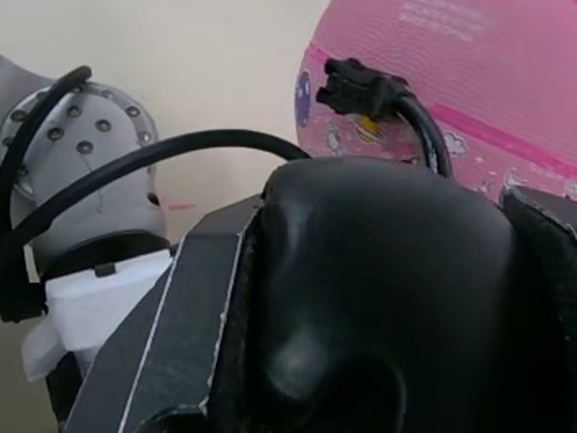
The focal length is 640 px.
Measured in 3D, the distance from the surface at 540,95 to the surface at 272,347 is 18.7 centimeters.
From where the picture was taken, the surface at 540,95 is about 22.2 centimeters away.
From the lens, the surface at 453,265 is about 7.2 centimeters away.
Measured in 3D, the distance from the surface at 453,265 to the surface at 528,182 is 17.1 centimeters.
From where the picture was taken, the surface at 236,239 is about 7.6 centimeters away.
